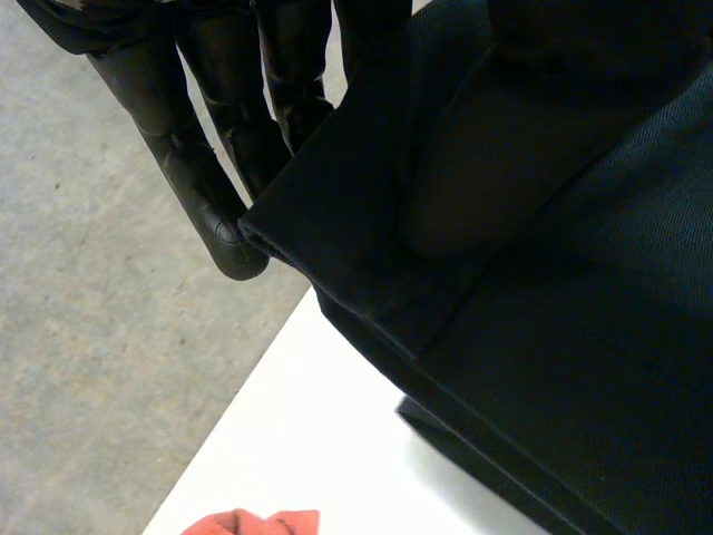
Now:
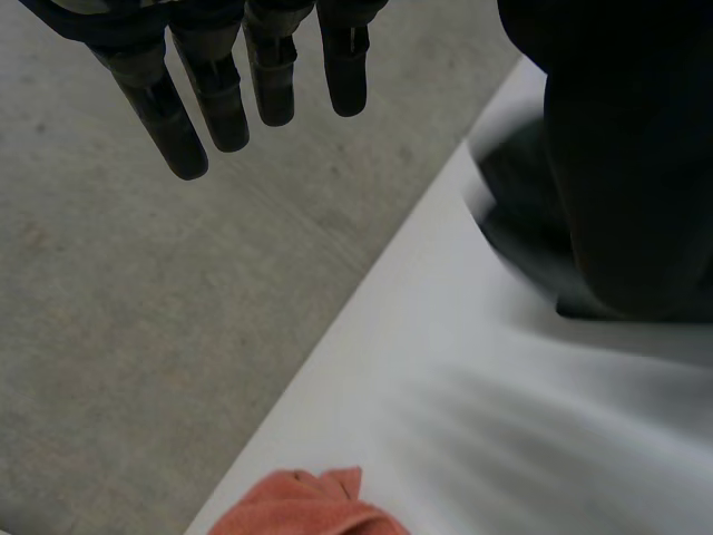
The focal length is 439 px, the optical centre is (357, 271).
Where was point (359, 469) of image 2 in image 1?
[316, 513]
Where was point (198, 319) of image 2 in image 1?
[123, 314]
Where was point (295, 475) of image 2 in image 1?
[236, 516]
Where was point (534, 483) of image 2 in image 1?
out of view
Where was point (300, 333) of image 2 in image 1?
[251, 327]
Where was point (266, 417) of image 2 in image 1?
[214, 427]
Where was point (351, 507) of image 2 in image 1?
out of view
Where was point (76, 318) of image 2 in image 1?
out of view
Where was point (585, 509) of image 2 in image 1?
out of view
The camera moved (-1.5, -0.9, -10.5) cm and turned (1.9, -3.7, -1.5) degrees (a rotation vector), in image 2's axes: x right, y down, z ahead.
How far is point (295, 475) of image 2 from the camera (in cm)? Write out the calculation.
Match in image 1: (236, 516)
Lens distortion: small
Corrected for the turn = (236, 516) rotated by (-1.9, 3.7, 1.5) degrees = (257, 528)
Shift in y = 528 - 475 = 53 px
Pixels from centre = 528 - 271 = 257 px
Depth = (focal length * move down - pixels from centre * move ahead) / shift = (439 * (-0.9) - 257 * (-10.5)) / 53 = (-395.1 - (-2698.5)) / 53 = 2303.4 / 53 = 43.5 cm
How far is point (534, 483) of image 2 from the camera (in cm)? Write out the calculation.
Match in image 1: out of view, so can't triangulate
Depth ~ 26.7 cm
